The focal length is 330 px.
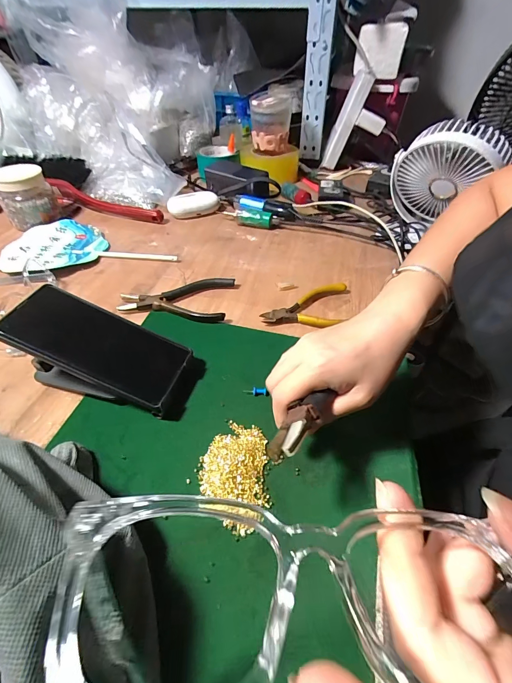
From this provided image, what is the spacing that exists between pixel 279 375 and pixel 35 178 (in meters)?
0.554

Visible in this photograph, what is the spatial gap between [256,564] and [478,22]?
127.4 cm

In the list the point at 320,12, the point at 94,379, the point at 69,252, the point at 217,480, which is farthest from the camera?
the point at 320,12

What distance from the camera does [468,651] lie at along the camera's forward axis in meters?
0.093

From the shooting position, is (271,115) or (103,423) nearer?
(103,423)

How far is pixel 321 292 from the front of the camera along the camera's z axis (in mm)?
431

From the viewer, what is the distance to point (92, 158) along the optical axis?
0.644m

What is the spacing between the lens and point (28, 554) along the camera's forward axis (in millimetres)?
150

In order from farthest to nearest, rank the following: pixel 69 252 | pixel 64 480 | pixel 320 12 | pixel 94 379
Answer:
1. pixel 320 12
2. pixel 69 252
3. pixel 94 379
4. pixel 64 480

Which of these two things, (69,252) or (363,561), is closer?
(363,561)

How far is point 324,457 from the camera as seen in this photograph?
0.282m

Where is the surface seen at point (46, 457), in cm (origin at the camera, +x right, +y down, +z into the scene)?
(-14.7, 8.1, 23.0)

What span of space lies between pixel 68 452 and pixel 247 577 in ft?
0.543

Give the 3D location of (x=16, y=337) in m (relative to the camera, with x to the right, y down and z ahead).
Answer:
(-0.213, -0.004, 0.291)

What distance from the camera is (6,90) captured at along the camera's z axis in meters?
0.663

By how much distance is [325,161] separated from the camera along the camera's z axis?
74.4 centimetres

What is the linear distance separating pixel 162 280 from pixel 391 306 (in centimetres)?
32.2

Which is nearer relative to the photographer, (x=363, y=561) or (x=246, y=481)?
(x=363, y=561)

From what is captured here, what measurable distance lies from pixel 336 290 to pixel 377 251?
136 mm

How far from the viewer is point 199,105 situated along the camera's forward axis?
0.734 meters

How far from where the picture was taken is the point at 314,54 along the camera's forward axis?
636mm

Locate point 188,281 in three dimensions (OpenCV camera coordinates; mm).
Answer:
(-95, -85, 463)

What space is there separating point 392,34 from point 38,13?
0.708 metres
